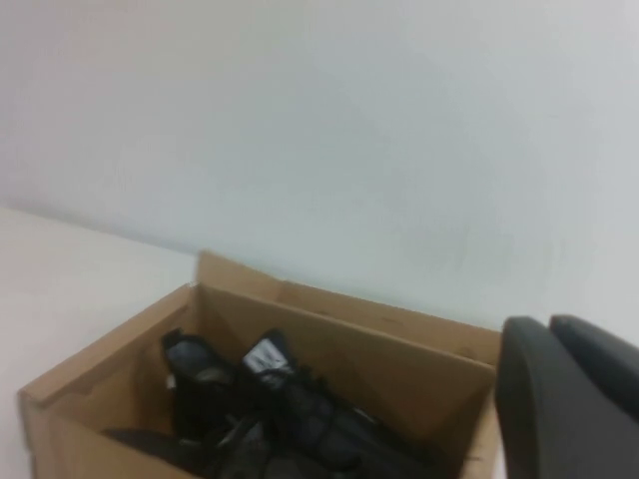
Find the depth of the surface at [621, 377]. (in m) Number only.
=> 0.093
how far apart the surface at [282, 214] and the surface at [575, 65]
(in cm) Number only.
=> 42.3
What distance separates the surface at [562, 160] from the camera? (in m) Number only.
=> 0.676
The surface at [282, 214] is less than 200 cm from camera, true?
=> Yes
